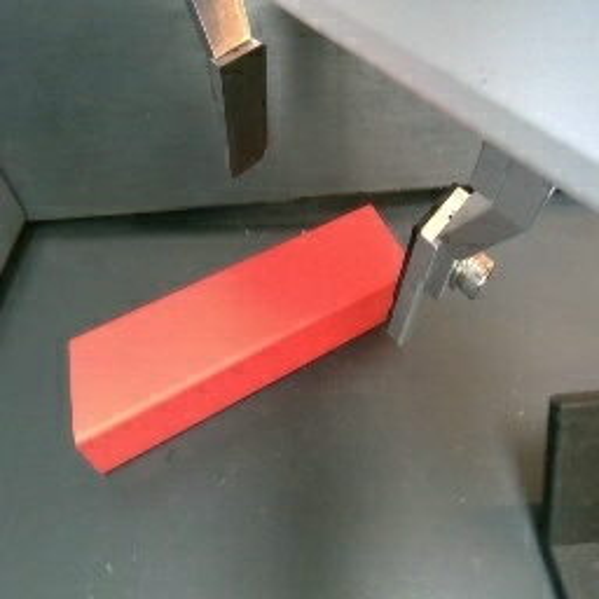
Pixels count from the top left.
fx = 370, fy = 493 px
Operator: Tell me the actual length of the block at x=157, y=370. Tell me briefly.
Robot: Looks like 147 mm.
